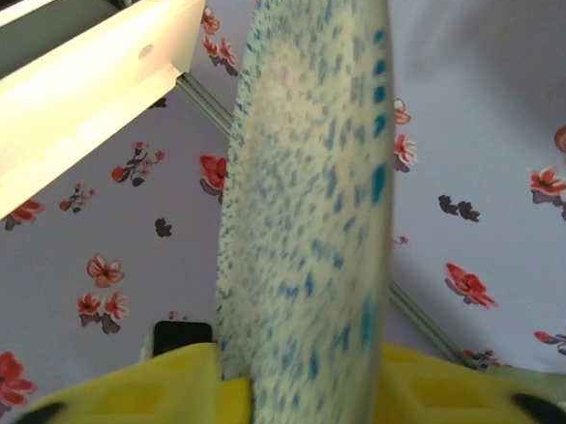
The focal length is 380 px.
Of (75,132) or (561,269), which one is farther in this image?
(75,132)

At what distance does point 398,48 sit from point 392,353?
0.471 m

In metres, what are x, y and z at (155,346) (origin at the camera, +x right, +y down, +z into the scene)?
(-0.083, 0.088, 0.244)

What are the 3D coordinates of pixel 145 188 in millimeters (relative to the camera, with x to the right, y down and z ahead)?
(-283, -48, 774)

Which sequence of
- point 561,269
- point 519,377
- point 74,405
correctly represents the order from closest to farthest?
point 74,405 → point 561,269 → point 519,377

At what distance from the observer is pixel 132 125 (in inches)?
31.18

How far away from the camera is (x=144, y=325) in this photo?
2.356ft

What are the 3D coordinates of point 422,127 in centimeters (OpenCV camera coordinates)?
(19.6, -11.8, 53.0)

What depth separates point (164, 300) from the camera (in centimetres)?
74.0

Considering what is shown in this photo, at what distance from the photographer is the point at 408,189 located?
63.3 centimetres

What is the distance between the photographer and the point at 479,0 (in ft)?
1.231

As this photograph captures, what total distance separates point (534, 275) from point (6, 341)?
87.0 centimetres

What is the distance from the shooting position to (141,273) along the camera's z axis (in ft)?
2.416

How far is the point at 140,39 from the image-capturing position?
2.637m

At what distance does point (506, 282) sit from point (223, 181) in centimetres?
57.6

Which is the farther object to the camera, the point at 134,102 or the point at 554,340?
the point at 134,102

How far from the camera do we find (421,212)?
651mm

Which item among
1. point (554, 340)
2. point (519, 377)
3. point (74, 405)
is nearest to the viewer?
point (74, 405)

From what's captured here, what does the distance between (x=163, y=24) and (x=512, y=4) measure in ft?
9.349

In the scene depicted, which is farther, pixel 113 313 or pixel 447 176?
pixel 113 313

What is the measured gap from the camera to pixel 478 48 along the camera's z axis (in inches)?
16.06

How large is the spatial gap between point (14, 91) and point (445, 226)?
2.390m

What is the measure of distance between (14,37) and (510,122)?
8.415 ft
